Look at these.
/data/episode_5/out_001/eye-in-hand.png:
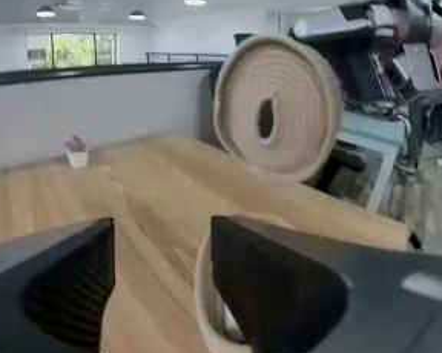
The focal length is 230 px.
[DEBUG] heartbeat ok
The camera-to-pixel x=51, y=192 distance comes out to 47.0 centimetres.
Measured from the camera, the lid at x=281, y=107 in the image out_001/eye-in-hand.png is 25.7 centimetres away.
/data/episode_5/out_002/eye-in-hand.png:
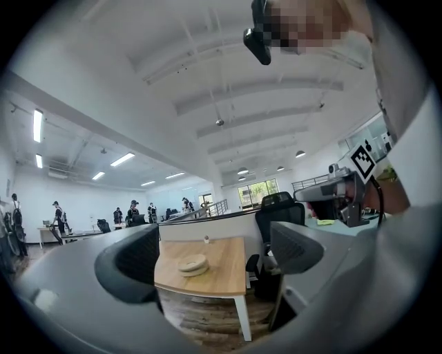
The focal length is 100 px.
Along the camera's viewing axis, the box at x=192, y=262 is 61.3 centimetres out.
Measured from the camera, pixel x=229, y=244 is 95.6 centimetres away.
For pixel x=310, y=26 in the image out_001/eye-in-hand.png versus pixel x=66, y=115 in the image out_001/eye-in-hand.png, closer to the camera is pixel x=310, y=26 in the image out_001/eye-in-hand.png.
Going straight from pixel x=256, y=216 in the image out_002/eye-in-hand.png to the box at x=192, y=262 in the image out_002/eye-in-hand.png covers 80.3 centimetres.
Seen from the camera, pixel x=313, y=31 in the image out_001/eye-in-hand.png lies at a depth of 20.6 centimetres.
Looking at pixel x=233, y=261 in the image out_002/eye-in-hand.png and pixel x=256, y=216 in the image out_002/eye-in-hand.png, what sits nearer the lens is pixel x=233, y=261 in the image out_002/eye-in-hand.png.
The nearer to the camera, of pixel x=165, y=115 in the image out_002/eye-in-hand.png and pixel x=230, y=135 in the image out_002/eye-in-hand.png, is pixel x=165, y=115 in the image out_002/eye-in-hand.png.
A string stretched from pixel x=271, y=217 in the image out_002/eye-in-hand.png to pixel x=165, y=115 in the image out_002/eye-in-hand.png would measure 269.7 centimetres.
